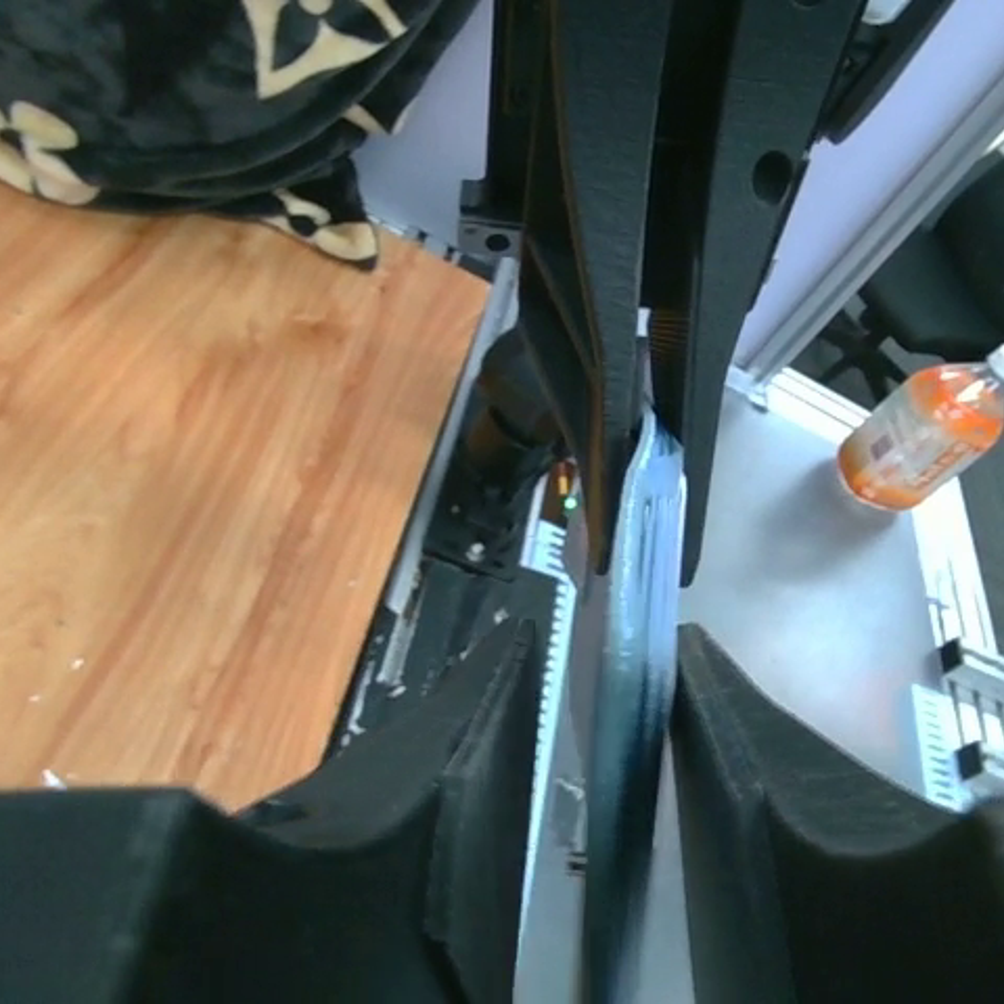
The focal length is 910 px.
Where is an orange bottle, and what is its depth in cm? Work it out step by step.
Pixel: (933, 427)
Endpoints: (904, 385), (971, 463)
Apparent size = √((971 - 904)² + (463 - 385)²) = 103 px
Real size ≈ 10.0 cm
Depth = focal length × real size / apparent size = 910 × 10.0 / 103 = 88.3 cm
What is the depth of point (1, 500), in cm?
50.2
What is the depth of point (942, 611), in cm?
89.8
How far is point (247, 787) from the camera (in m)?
0.48
